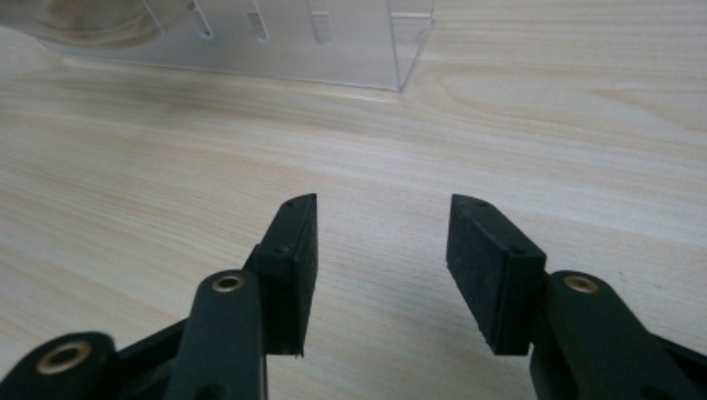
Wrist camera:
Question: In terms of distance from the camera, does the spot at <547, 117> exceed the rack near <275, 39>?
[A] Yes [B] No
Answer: B

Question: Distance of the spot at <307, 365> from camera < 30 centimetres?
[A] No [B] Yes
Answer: B

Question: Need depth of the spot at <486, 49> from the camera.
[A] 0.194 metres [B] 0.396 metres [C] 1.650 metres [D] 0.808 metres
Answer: A

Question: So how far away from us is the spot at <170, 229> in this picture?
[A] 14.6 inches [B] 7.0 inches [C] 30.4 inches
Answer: B

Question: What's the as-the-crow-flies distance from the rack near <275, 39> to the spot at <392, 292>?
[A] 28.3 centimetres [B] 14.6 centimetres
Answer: B

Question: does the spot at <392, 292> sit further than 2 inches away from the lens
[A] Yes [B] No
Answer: A

